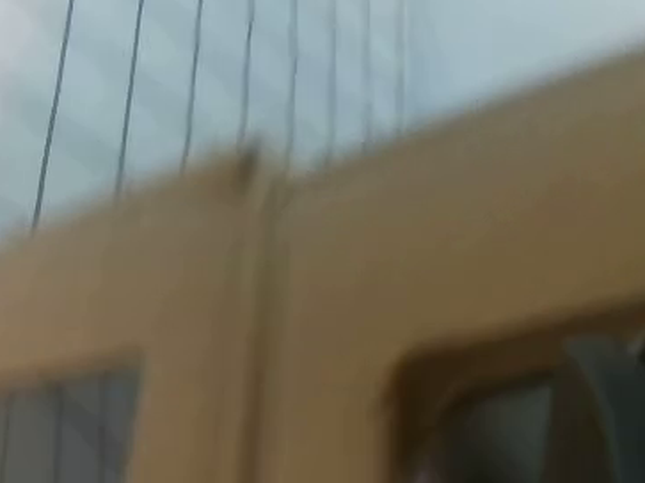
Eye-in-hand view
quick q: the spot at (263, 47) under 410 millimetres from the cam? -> No
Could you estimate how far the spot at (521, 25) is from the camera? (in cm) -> 59.8 centimetres
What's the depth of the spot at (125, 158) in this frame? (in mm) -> 439 millimetres
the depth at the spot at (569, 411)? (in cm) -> 11.3 centimetres
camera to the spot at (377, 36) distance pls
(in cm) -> 67.9 centimetres
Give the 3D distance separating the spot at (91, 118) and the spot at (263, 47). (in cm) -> 15.7 centimetres
